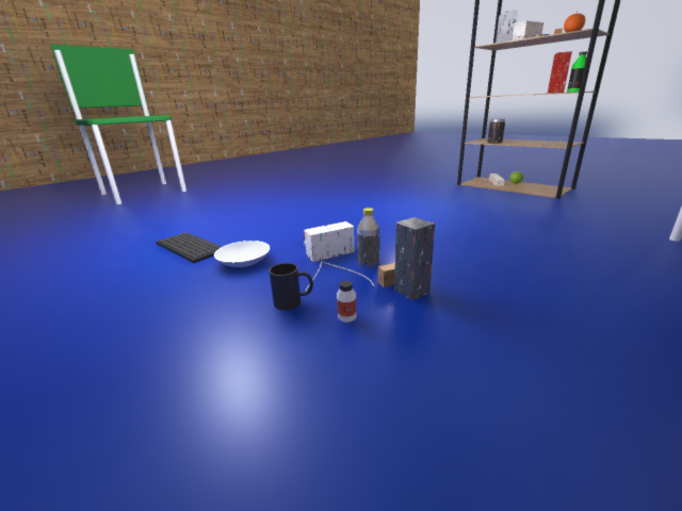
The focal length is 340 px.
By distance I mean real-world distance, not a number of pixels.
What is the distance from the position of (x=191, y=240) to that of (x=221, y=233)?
0.136 metres

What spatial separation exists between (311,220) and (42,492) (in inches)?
47.76

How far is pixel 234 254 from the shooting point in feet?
3.942

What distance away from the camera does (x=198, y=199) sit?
2.007 m

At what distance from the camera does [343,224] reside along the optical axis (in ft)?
3.906

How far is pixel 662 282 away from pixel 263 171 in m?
2.500

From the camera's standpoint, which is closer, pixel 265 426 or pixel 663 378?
pixel 265 426

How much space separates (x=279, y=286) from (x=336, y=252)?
1.178 ft

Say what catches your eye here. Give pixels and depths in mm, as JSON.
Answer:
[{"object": "mug", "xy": [287, 285], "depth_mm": 851}, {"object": "box", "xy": [413, 257], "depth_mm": 847}, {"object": "bowl", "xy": [242, 253], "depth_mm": 1212}, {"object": "bottle", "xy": [368, 241], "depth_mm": 1042}]

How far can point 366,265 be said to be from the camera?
1.077m

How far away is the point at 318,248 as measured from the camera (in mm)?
1134

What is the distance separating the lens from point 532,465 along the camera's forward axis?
484 millimetres

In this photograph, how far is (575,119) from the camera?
5.129ft

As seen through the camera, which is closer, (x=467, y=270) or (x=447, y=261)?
(x=467, y=270)

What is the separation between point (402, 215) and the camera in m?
1.568

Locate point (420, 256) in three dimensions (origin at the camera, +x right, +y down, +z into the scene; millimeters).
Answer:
(200, 1, 857)

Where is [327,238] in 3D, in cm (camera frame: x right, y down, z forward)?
(-4.4, -5.5, 113.7)

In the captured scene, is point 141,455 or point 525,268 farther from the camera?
point 525,268
